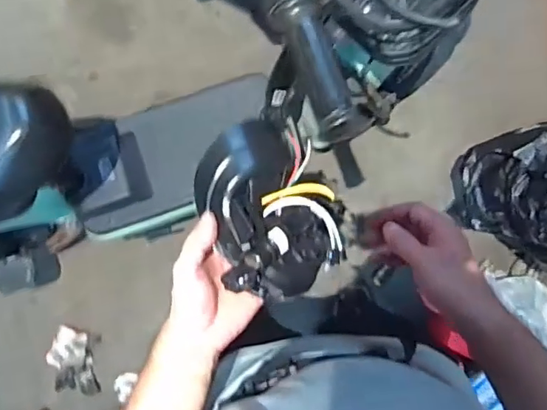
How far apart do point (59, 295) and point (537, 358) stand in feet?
4.586

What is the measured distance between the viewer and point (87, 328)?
5.077 ft

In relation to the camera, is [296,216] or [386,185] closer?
[296,216]

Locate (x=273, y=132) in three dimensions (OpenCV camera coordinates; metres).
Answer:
(0.000, -0.069, 0.509)

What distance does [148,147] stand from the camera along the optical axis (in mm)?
1256

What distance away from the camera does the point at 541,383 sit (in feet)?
1.401

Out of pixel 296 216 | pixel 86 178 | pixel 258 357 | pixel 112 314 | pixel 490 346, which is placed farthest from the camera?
pixel 112 314

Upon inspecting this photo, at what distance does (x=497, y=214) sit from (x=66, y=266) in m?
1.173

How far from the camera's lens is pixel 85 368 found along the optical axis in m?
1.517

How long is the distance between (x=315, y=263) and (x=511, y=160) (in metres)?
0.844

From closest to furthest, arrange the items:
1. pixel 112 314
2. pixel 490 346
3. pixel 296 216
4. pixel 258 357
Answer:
pixel 490 346, pixel 296 216, pixel 258 357, pixel 112 314

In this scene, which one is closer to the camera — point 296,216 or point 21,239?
point 296,216

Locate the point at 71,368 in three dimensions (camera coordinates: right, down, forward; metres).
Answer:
(-0.575, 0.466, 1.511)

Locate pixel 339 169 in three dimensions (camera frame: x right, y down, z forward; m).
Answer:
(0.185, -0.099, 1.506)

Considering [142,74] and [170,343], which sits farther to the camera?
[142,74]

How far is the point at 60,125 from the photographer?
913 mm

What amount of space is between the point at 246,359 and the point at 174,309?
0.612 ft

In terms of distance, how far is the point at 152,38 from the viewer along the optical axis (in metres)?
1.580

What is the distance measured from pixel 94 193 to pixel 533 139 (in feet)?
3.200

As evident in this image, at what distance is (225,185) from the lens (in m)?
0.479

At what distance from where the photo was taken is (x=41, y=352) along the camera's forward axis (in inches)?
59.89

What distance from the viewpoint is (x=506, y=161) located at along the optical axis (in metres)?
1.182

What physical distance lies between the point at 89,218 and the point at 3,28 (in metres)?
0.795
